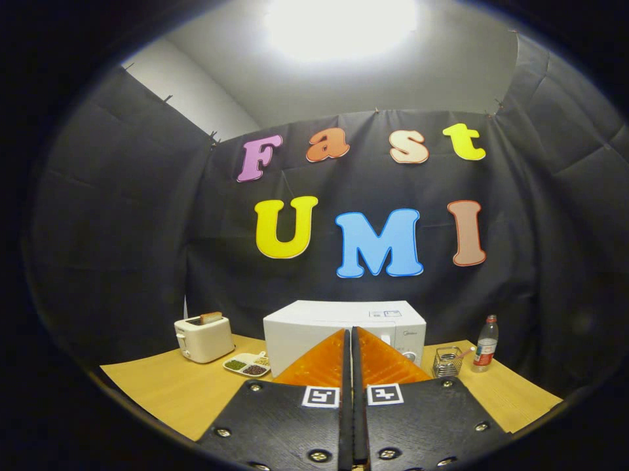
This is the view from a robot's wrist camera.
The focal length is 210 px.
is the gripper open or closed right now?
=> the gripper looks closed, with its two fingers pressed together.
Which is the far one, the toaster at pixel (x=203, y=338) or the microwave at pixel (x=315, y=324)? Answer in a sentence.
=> Of the toaster at pixel (x=203, y=338) and the microwave at pixel (x=315, y=324), the one farther from the camera is the toaster.
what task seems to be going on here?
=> it's not clear yet, but the gripper is facing a table of kitchen things and isn't visibly holding anything.
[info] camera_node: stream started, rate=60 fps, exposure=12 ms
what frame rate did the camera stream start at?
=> 60 fps
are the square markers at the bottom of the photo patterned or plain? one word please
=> patterned
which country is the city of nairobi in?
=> nairobi is in kenya.
